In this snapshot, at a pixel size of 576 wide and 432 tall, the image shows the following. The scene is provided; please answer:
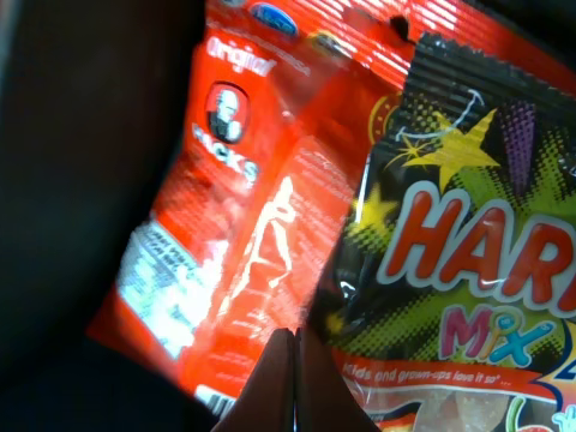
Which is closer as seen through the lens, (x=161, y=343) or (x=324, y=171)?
(x=324, y=171)

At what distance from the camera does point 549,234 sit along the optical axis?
0.299ft

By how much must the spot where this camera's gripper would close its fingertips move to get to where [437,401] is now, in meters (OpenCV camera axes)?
(0.039, 0.014, 0.006)

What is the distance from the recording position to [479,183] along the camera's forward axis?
0.278 feet

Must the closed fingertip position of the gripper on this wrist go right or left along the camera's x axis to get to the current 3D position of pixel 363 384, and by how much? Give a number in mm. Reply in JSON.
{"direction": "right", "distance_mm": 18}

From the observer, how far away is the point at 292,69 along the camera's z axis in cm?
10.2

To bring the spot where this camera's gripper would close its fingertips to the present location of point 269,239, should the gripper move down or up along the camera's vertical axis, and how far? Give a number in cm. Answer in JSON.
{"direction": "up", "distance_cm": 2.8}

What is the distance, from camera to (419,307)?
92 mm

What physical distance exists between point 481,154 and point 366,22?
47mm

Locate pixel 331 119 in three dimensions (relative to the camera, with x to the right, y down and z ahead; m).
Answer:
(0.011, -0.024, 0.097)

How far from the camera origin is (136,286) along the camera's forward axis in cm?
13.1

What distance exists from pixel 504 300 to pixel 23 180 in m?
0.119

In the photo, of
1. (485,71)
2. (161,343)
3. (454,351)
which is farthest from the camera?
(161,343)

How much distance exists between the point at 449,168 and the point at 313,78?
42 millimetres

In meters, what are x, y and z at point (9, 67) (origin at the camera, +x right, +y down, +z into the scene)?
(-0.055, -0.029, 0.076)

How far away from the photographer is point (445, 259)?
90mm

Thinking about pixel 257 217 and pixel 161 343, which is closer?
pixel 257 217

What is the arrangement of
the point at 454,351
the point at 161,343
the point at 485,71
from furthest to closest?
1. the point at 161,343
2. the point at 454,351
3. the point at 485,71

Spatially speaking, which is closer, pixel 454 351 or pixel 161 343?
pixel 454 351

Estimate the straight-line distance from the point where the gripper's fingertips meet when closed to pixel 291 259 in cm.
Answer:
2.4

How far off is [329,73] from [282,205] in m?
0.036

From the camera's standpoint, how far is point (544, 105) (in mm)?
82

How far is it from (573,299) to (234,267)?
0.088 metres

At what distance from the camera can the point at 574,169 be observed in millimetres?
87

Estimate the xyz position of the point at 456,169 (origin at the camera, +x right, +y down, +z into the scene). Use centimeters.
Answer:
(3.6, -1.0, 8.3)

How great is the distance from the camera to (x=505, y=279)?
0.306 ft

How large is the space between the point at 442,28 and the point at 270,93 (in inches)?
1.92
